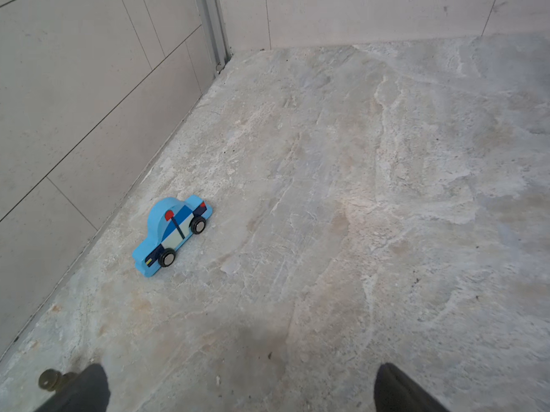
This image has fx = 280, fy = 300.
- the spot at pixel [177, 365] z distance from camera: 18.1 centimetres
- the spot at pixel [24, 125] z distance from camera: 23.6 centimetres
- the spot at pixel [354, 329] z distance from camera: 18.7 centimetres
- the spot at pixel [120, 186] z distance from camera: 34.1 centimetres
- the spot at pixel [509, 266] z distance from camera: 20.4 centimetres
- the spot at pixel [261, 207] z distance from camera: 26.2 centimetres
